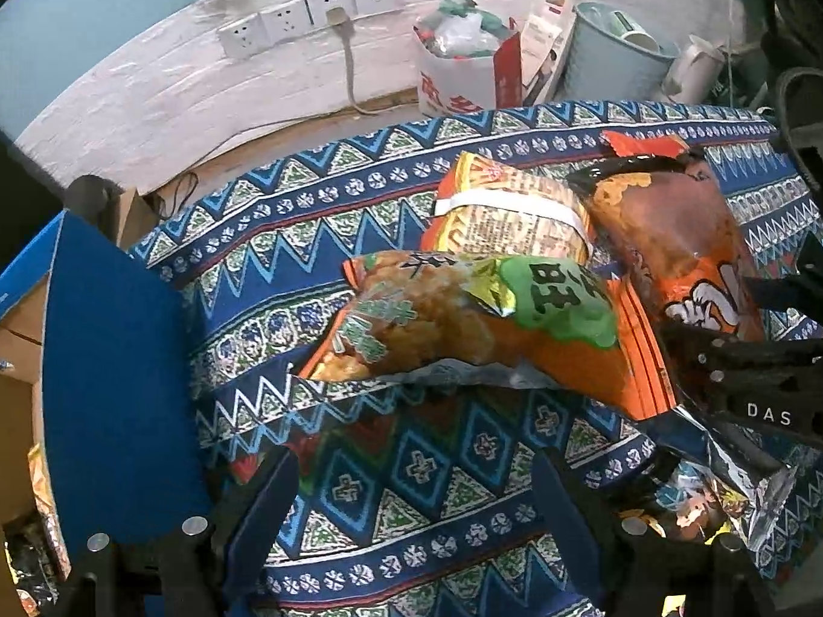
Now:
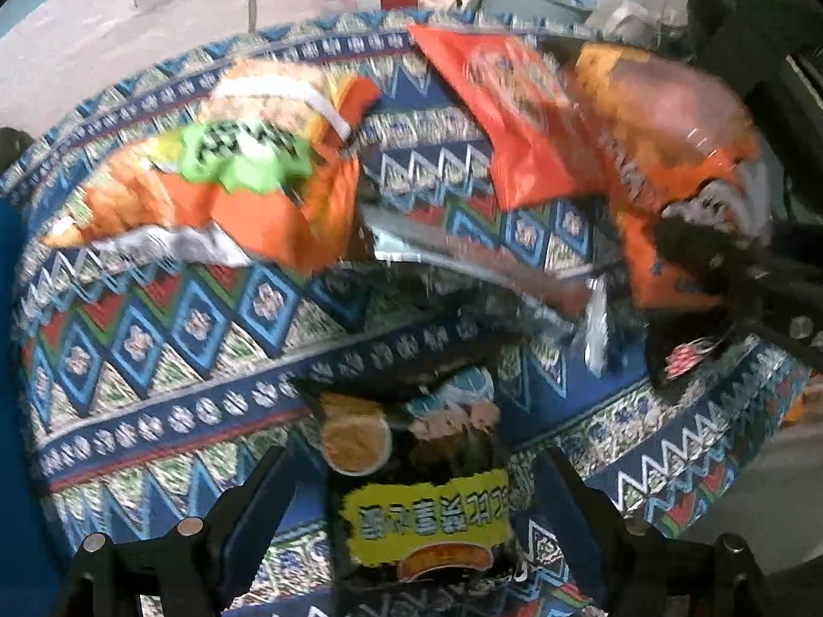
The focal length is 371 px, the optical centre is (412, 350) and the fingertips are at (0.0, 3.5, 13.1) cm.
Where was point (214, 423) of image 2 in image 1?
[505, 533]
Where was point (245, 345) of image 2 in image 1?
[530, 461]
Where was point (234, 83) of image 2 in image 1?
[492, 194]
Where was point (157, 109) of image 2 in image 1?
[367, 196]
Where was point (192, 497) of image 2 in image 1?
[483, 601]
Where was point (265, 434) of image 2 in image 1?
[551, 535]
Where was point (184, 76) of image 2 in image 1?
[390, 160]
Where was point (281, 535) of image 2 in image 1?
[557, 612]
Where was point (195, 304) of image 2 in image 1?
[481, 426]
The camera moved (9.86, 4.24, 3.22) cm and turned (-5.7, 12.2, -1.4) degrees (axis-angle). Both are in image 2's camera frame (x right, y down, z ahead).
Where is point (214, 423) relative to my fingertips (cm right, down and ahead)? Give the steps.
Match in image 1: (505, 533)
Lens distortion: too large to triangulate
Depth ≈ 14.9 cm
Right of the camera ≈ -9.0 cm
Down from the camera ≈ 3.3 cm
From the fingertips = (right, down, depth) - fingertips = (-9.0, 3.3, 14.9) - (0.0, 3.5, 13.1) = (-9.0, -0.2, 1.8) cm
Between the fingers? no
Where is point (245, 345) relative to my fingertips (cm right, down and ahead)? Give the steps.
Match in image 1: (530, 461)
Lens distortion: too large to triangulate
Depth ≈ 16.0 cm
Right of the camera ≈ -7.8 cm
Down from the camera ≈ -0.3 cm
From the fingertips = (right, down, depth) - fingertips = (-7.8, -0.3, 16.0) - (0.0, 3.5, 13.1) = (-7.8, -3.8, 2.9) cm
Between the fingers? no
